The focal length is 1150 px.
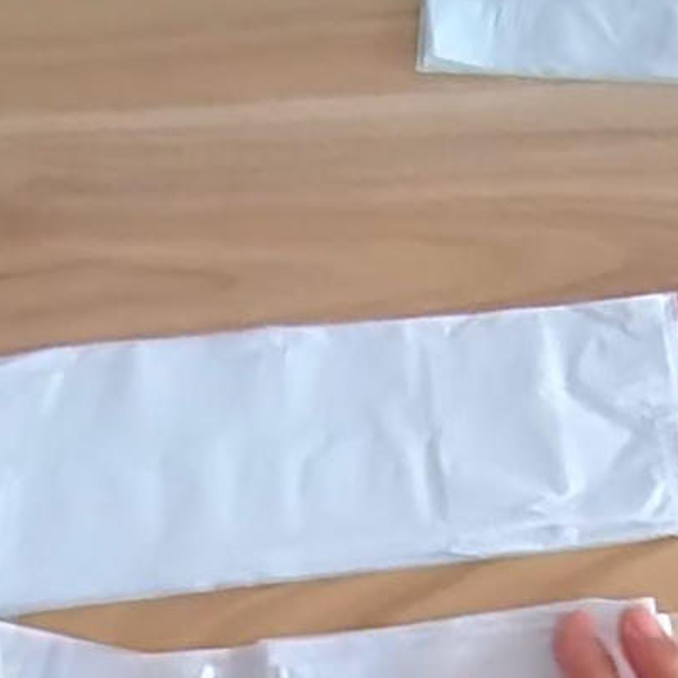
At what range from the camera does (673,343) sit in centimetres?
40.4

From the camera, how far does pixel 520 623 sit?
359mm

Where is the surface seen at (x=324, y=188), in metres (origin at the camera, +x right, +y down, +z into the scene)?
(-0.005, -0.058, 0.446)

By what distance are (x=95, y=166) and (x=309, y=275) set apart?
0.10 metres

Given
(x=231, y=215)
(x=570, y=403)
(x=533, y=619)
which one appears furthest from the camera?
(x=231, y=215)

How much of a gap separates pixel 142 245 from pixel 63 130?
62 millimetres

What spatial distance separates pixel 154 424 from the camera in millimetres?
405

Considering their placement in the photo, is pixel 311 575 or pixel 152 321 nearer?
pixel 311 575

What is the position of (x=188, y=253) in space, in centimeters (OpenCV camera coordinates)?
(-5.6, -3.2, 44.0)

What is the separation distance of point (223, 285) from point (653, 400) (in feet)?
0.54

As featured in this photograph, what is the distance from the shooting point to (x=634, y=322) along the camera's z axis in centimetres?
40.7

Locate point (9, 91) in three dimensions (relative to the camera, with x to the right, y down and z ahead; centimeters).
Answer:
(-13.0, -9.8, 47.4)

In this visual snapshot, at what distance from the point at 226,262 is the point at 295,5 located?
0.12 metres

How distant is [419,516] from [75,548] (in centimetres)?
11.5

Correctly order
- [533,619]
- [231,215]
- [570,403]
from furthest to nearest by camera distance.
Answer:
1. [231,215]
2. [570,403]
3. [533,619]

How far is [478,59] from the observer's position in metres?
0.47

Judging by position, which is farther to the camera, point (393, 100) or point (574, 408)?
point (393, 100)

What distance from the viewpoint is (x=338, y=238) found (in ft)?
1.44

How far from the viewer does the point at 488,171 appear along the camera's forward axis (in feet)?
1.46

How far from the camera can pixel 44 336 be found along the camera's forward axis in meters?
0.43

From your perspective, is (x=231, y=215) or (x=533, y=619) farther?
(x=231, y=215)

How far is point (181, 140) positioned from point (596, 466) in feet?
0.67

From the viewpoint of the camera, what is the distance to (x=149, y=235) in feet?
1.46
